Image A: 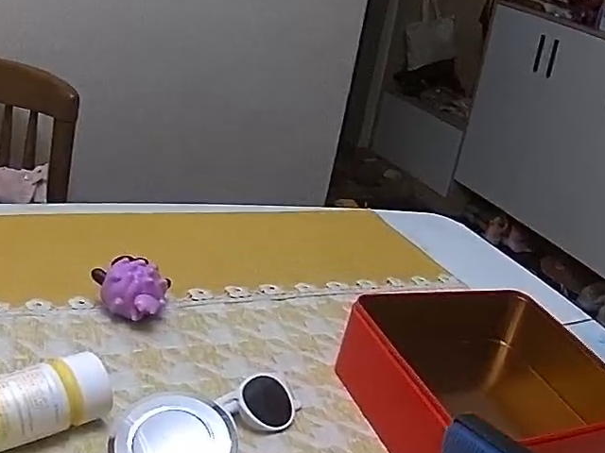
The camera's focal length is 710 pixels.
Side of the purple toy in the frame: left.
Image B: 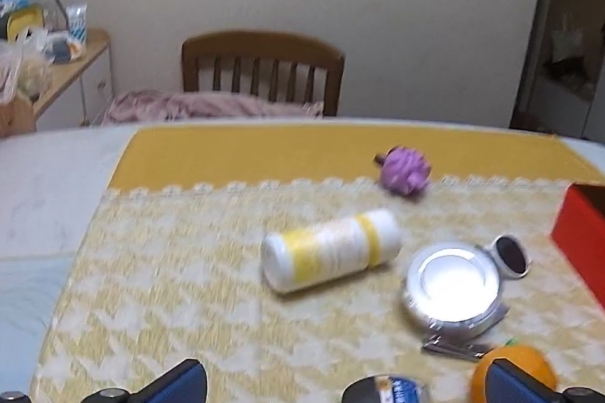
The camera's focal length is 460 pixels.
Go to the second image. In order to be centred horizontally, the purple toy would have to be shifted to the left.
